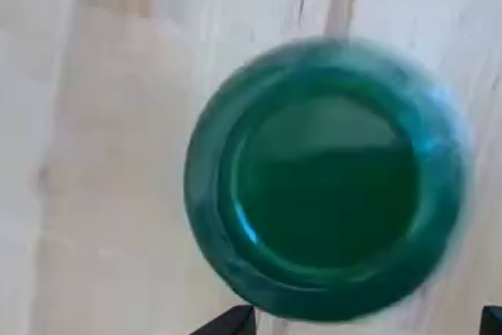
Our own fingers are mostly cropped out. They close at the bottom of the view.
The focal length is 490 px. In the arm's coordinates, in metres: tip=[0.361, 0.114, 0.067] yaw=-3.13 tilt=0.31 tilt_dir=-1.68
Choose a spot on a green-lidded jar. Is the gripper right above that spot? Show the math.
Green-lidded jar: at (326, 159)
Where the gripper would land: (344, 279)
Offset right in the image ≈ -0.012 m
Offset up in the image ≈ 0.033 m
Image right, in the arm's axes = (cos(yaw), sin(yaw)) = (cos(-3.13), sin(-3.13)) = (-1.000, -0.012)
Image up, in the arm's axes = (-sin(yaw), cos(yaw)) = (0.012, -1.000)
Move = offset right * image right + offset up * image up = -0.012 * (-1.000, -0.012) + 0.033 * (0.012, -1.000) = (0.012, -0.033) m
Goal = tip + move = (0.361, 0.114) + (0.012, -0.033) = (0.373, 0.081) m
Distance to move = sqrt(0.012^2 + (-0.033)^2) = 0.035 m
Lined up (within 0.02 m)? 0.035 >= 0.02, so no
